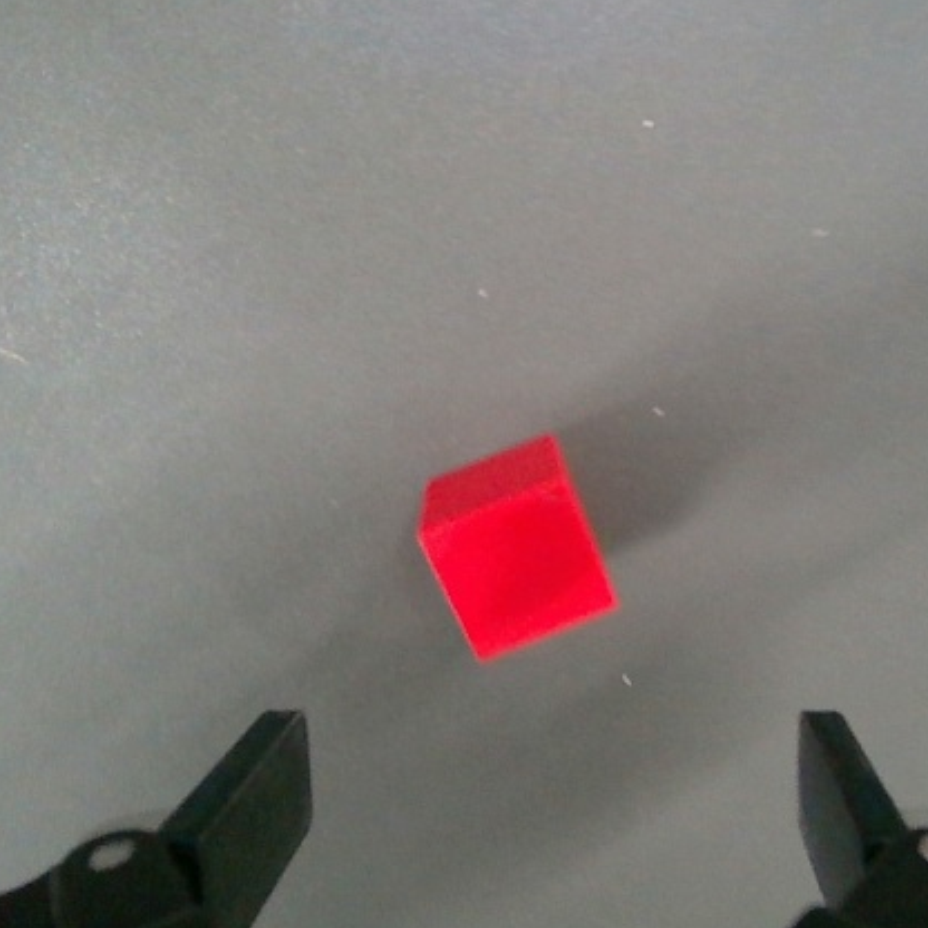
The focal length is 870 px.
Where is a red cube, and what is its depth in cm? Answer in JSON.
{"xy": [505, 532], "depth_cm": 18.4}
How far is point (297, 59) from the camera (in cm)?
19.0
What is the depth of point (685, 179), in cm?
20.7
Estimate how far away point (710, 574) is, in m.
0.237
